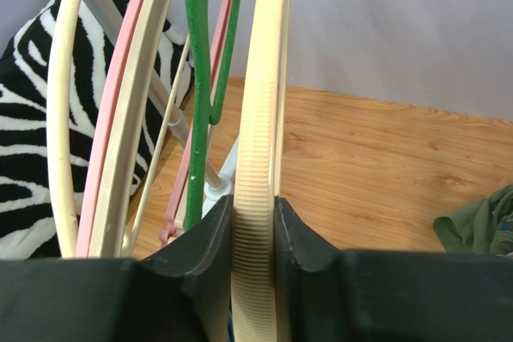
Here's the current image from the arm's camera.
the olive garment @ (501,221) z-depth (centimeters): 40.4
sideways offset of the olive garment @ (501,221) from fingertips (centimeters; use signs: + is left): -33.3
